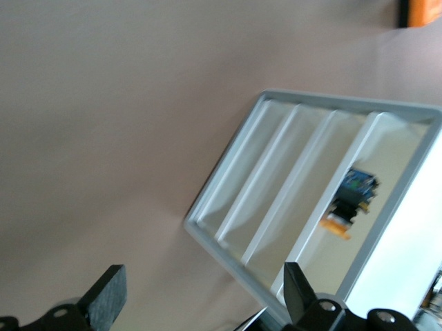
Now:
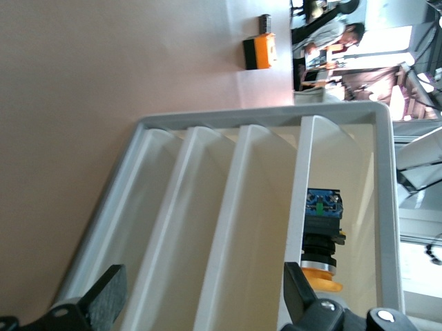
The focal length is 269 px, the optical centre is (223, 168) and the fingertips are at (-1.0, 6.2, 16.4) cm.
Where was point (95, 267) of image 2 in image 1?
[213, 195]
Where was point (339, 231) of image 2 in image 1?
[359, 203]
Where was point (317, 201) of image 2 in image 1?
[354, 179]
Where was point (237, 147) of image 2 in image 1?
[317, 127]
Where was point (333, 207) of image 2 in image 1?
[362, 187]
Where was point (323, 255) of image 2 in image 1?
[345, 214]
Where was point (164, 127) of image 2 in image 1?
[279, 99]
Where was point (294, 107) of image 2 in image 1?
[369, 102]
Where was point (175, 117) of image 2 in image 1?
[286, 94]
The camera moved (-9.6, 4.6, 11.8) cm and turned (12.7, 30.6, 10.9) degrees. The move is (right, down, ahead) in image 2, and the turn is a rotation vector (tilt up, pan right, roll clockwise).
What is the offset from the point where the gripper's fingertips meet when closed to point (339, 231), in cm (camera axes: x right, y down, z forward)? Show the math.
Same point in image 1: (359, 203)
Lens distortion: small
With the camera's turn undone = (359, 203) rotated by (-12.7, -30.6, -10.9) degrees = (217, 248)
Disparity in x = 217 − 339 = -122 px
Pixels from centre = 217 − 223 = -6 px
Depth = (focal length × move right − pixels from centre × move ahead) ÷ disparity = (269 × (-9.6) − (-6) × 11.8) ÷ (-122) = (-2582.4 − (-70.8)) ÷ (-122) = -2511.6 ÷ (-122) = 20.6 cm
Right of the camera = (x − centre x) × depth ÷ focal length = (339 − 223) × 20.6 ÷ 269 = 8.9 cm
Down from the camera = (y − centre y) × depth ÷ focal length = (231 − 168) × 20.6 ÷ 269 = 4.8 cm
Offset = (right, down, depth) − fingertips = (8.9, 4.8, 20.6) − (-1.0, 6.2, 16.4) = (9.9, -1.4, 4.2) cm
Between the fingers? no
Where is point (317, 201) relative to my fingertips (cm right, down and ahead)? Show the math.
Same point in image 1: (354, 179)
Lens distortion: small
With the camera's turn undone = (354, 179) rotated by (-12.7, -30.6, -10.9) degrees = (208, 227)
Disparity in x = 208 − 317 = -109 px
Pixels from centre = 208 − 223 = -15 px
Depth = (focal length × move right − pixels from centre × move ahead) ÷ disparity = (269 × (-9.6) − (-15) × 11.8) ÷ (-109) = (-2582.4 − (-177)) ÷ (-109) = -2405.4 ÷ (-109) = 22.1 cm
Right of the camera = (x − centre x) × depth ÷ focal length = (317 − 223) × 22.1 ÷ 269 = 7.7 cm
Down from the camera = (y − centre y) × depth ÷ focal length = (201 − 168) × 22.1 ÷ 269 = 2.7 cm
Offset = (right, down, depth) − fingertips = (7.7, 2.7, 22.1) − (-1.0, 6.2, 16.4) = (8.7, -3.5, 5.7) cm
Between the fingers? no
